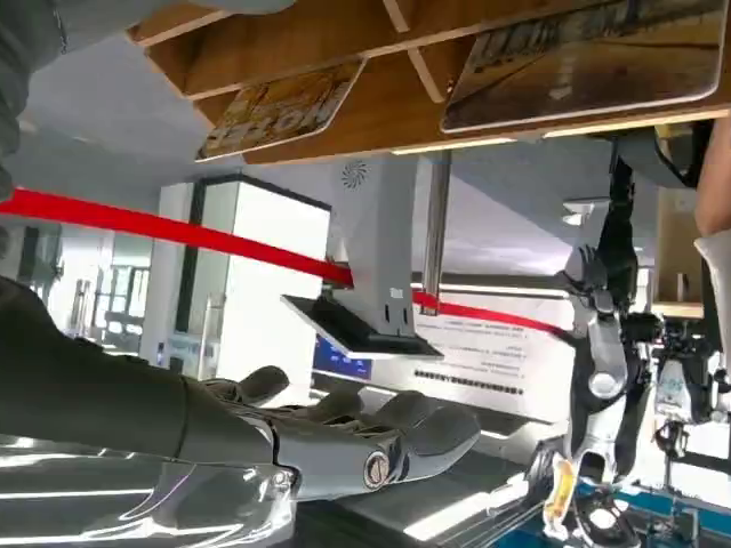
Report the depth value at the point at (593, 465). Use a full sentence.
The distance between the lens and the point at (593, 465) is 1691 mm.
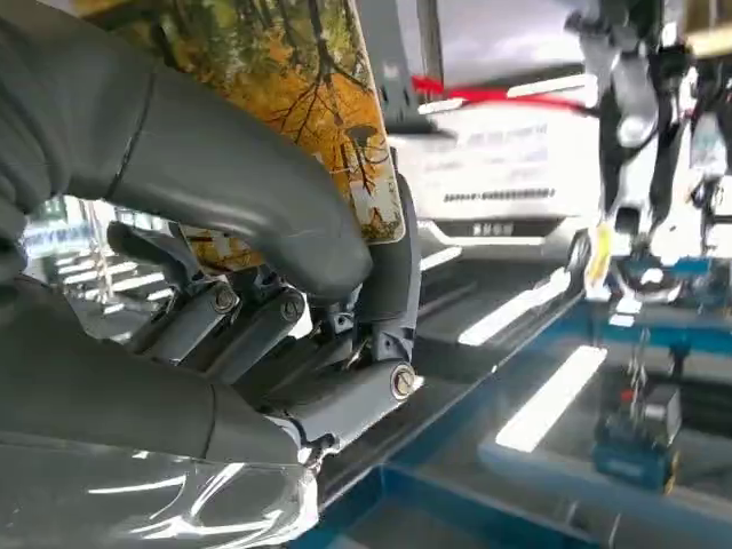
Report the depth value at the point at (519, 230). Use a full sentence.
The distance between the lens and the point at (519, 230) is 7795 mm.
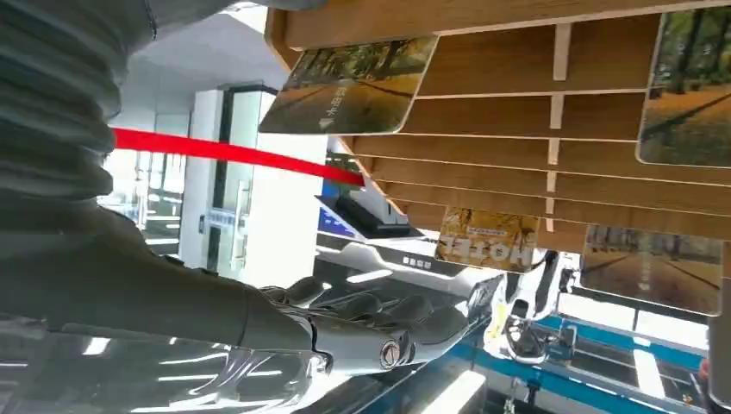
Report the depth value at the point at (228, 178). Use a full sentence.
The distance between the lens and the point at (228, 178) is 3605 mm.
